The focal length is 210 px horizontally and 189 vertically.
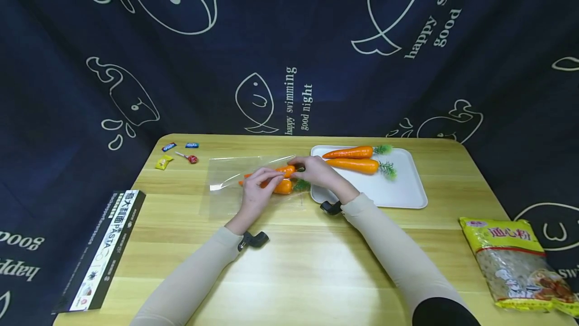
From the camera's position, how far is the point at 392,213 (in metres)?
0.538

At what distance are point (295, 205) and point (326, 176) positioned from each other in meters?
0.135

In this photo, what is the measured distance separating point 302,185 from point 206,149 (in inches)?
13.42

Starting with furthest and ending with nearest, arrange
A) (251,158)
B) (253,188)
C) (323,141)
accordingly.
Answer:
(323,141) > (251,158) > (253,188)

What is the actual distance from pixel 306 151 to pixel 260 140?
159mm

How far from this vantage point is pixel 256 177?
0.491 m

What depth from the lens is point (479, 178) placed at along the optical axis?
1.979 ft

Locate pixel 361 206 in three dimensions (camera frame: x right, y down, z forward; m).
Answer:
(0.154, 0.097, 0.430)

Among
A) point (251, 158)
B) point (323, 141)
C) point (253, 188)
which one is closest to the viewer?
point (253, 188)

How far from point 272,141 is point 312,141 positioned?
5.12 inches

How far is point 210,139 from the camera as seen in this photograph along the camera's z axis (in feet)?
2.337

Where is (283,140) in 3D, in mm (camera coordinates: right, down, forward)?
(-8, -82, 694)

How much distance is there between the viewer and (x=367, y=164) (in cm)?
60.4

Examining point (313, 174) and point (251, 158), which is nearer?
point (313, 174)

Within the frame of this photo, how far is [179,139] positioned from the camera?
2.322 ft

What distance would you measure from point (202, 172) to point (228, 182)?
0.096 metres

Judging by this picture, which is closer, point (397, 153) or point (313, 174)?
point (313, 174)

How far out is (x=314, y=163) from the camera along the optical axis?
1.699ft

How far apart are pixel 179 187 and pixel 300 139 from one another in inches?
15.65

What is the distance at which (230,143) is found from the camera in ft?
2.273

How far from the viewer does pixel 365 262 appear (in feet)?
1.556

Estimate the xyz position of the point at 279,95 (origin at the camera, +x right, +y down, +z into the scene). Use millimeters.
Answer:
(-15, -201, 572)
